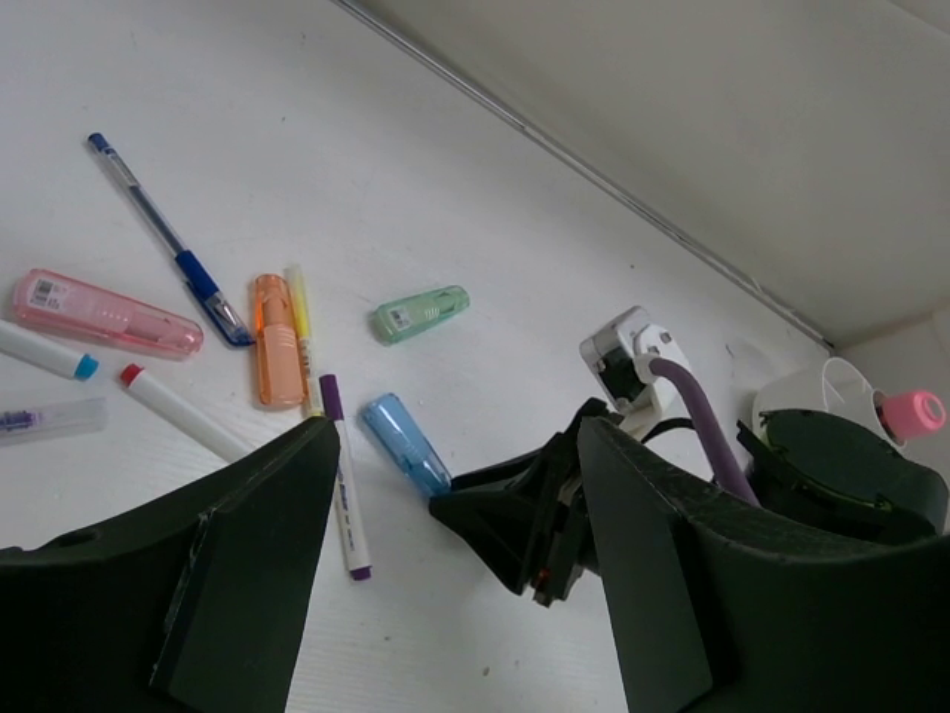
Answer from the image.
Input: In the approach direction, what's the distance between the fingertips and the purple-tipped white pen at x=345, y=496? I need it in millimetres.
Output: 71mm.
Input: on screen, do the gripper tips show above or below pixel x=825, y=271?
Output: Below.
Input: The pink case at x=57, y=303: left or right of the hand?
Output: Left.
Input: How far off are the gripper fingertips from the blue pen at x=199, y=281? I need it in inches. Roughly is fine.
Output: 10in.
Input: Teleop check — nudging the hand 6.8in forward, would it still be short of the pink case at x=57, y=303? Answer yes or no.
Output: No.
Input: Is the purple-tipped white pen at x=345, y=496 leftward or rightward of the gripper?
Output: Left.
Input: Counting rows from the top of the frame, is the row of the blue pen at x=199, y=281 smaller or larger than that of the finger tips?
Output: Smaller.
